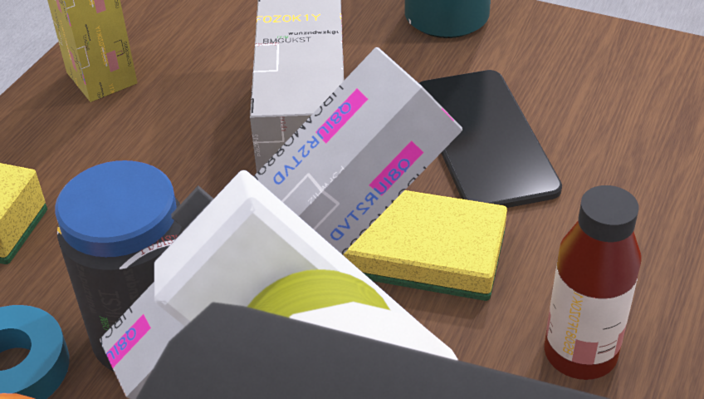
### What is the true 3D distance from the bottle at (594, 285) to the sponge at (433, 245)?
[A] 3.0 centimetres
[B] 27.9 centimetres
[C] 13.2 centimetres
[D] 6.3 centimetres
C

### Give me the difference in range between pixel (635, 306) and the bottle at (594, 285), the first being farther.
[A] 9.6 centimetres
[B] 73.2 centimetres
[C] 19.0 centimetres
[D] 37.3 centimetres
A

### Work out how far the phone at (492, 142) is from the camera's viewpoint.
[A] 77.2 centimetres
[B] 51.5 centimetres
A

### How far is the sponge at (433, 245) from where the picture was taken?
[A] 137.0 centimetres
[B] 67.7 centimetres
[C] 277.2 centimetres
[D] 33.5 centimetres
B

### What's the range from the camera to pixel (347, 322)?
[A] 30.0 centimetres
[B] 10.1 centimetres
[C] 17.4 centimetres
A

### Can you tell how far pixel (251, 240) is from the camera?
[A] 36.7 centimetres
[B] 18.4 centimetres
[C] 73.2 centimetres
A

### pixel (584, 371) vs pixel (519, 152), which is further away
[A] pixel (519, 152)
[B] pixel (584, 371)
A

